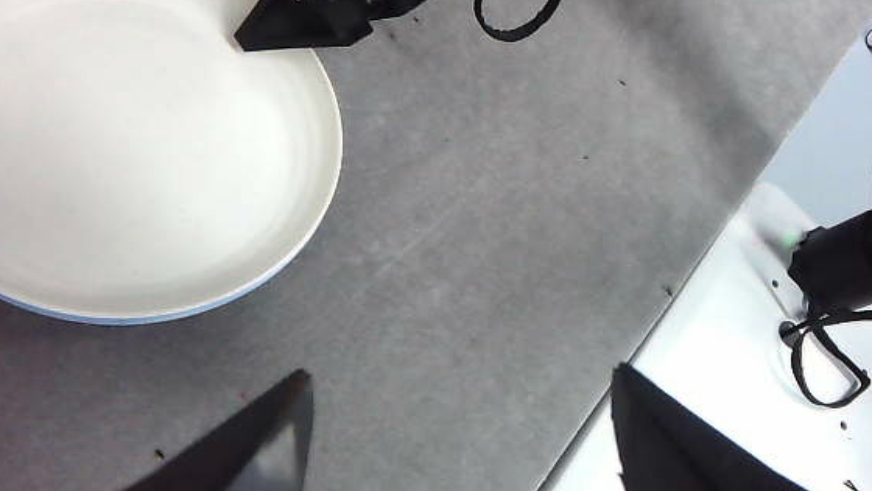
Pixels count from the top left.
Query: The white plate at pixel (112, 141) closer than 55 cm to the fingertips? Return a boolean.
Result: true
